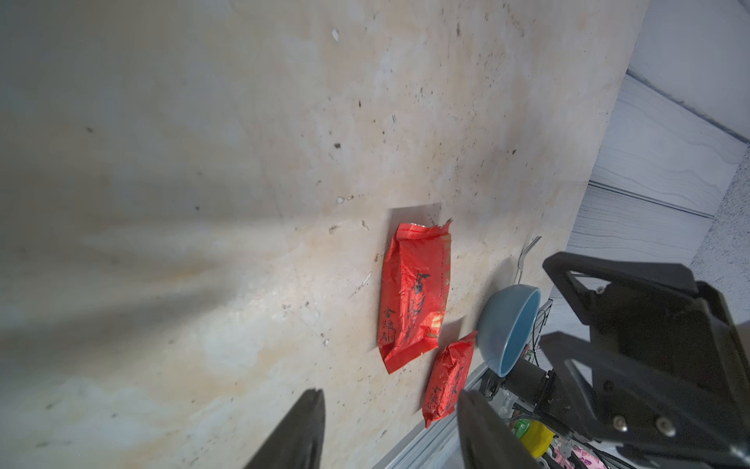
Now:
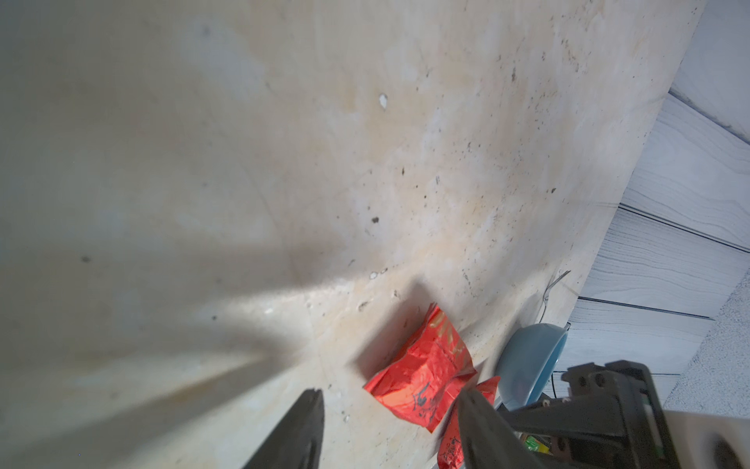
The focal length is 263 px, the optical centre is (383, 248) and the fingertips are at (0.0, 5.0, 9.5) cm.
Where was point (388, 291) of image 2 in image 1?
[356, 219]
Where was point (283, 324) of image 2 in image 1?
[258, 230]
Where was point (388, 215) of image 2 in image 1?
[349, 144]
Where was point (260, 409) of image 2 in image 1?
[244, 310]
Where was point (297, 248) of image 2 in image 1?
[267, 158]
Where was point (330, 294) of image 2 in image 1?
[301, 210]
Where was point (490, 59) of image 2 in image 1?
[433, 11]
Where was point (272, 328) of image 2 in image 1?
[248, 230]
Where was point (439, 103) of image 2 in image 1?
[388, 45]
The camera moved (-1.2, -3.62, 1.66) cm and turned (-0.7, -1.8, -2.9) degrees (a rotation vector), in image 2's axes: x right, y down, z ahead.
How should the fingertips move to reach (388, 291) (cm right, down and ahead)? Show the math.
Same point in image 1: (356, 219)
Lens distortion: small
Without the rotation = (356, 219) rotated by (0.7, 1.8, 2.9) degrees = (366, 215)
Disparity in y = 215 - 291 = -76 px
Pixels from centre = 215 - 248 = -33 px
Depth = (focal length * move down - pixels from centre * move ahead) / disparity = (263 * (-3.62) - (-33) * 1.66) / (-76) = (-952.06 - (-54.78)) / (-76) = -897.28 / (-76) = 11.8 cm
Right of the camera = (x - centre x) * depth / focal length = (388 - 383) * 11.8 / 263 = 0.2 cm
Down from the camera = (y - centre y) * depth / focal length = (291 - 248) * 11.8 / 263 = 1.9 cm
From the fingertips = (right, down, depth) - fingertips = (0.2, 1.9, 11.8) - (0.0, 5.0, 9.5) = (0.2, -3.1, 2.3) cm
Is that point where the fingertips would close? no
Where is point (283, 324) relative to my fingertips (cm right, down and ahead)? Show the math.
Same point in image 1: (258, 230)
Lens distortion: small
Without the rotation = (258, 230) rotated by (0.7, 1.8, 2.9) degrees = (269, 221)
Disparity in y = 221 - 324 = -103 px
Pixels from centre = 221 - 248 = -27 px
Depth = (focal length * move down - pixels from centre * move ahead) / disparity = (263 * (-3.62) - (-27) * 1.66) / (-103) = (-952.06 - (-44.82)) / (-103) = -907.24 / (-103) = 8.8 cm
Right of the camera ≈ -3.4 cm
Down from the camera ≈ 2.4 cm
From the fingertips = (right, down, depth) - fingertips = (-3.4, 2.4, 8.8) - (0.0, 5.0, 9.5) = (-3.4, -2.6, -0.7) cm
Is that point where the fingertips would close? no
